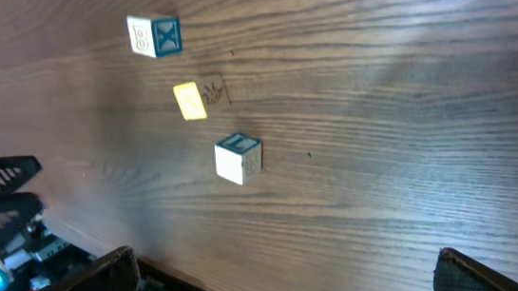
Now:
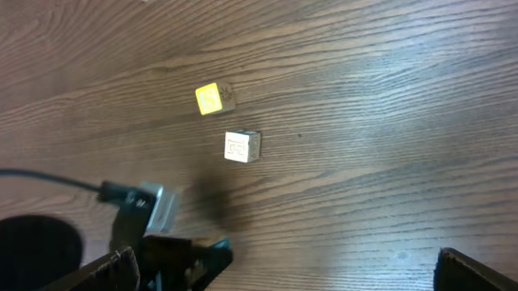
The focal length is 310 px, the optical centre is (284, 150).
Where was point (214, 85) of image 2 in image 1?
[193, 84]
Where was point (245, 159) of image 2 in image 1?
[240, 180]
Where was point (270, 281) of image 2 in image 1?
[280, 287]
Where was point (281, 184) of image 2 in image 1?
[288, 204]
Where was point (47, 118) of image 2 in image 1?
[46, 82]
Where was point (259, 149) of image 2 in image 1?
[260, 161]
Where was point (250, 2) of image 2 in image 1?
out of view
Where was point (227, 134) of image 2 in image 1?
[216, 147]
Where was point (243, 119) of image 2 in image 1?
[240, 121]
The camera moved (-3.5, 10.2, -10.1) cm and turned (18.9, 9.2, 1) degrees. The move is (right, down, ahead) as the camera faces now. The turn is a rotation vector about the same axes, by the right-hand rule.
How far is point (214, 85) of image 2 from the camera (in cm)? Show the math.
Match in image 1: (193, 84)
Lens distortion: small
Corrected for the turn = (193, 84) rotated by (-18.9, -9.2, -1) degrees = (137, 189)
Parallax in y = 189 − 85 = 104 px
Pixels from centre = 189 − 150 = 39 px
Depth = (focal length × move down − pixels from centre × move ahead) ÷ parallax = (310 × 10.2 − 39 × (-10.1)) ÷ 104 = (3162 − (-393.9)) ÷ 104 = 3555.9 ÷ 104 = 34.2 cm
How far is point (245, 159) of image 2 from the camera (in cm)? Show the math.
Match in image 1: (240, 180)
Lens distortion: small
Corrected for the turn = (240, 180) rotated by (-18.9, -9.2, -1) degrees = (182, 296)
Parallax in y = 296 − 159 = 137 px
Pixels from centre = 296 − 150 = 146 px
Depth = (focal length × move down − pixels from centre × move ahead) ÷ parallax = (310 × 10.2 − 146 × (-10.1)) ÷ 137 = (3162 − (-1474.6)) ÷ 137 = 4636.6 ÷ 137 = 33.8 cm
